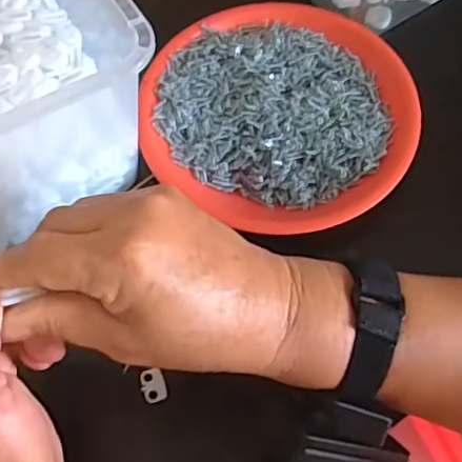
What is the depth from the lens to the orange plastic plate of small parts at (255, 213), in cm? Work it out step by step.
Edge pixels: (138, 118), (422, 118)
Real span across the view ≈ 20.7 cm
Span in pixels = 422 - 138 = 284 px
Focal length ≈ 590 px
Depth = focal length × real span / span in pixels = 590 × 20.7 / 284 = 43.0 cm
